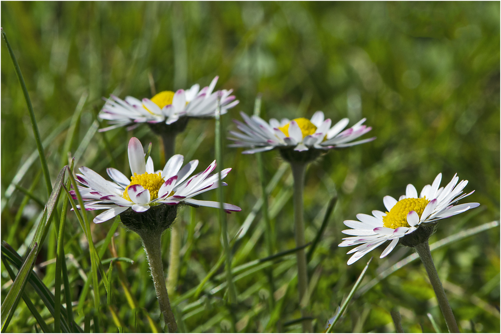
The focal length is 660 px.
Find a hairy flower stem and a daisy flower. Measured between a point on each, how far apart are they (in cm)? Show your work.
Hairy flower stem: pixel (175, 227), depth ≈ 11.8 cm
Daisy flower: pixel (147, 185), depth ≈ 9.2 cm
Offset across the image ≈ 0.8 cm
Depth offset = 11.8 - 9.2 = 2.6 cm
Total distance = √(offset across the image² + depth offset²) = √(0.8² + 2.6²) = 2.7 cm
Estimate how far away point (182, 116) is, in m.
0.12
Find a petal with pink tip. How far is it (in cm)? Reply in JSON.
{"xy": [136, 156], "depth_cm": 9.9}
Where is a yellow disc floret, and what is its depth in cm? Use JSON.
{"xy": [403, 211], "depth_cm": 9.2}
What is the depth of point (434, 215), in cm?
8.6
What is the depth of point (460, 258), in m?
0.15
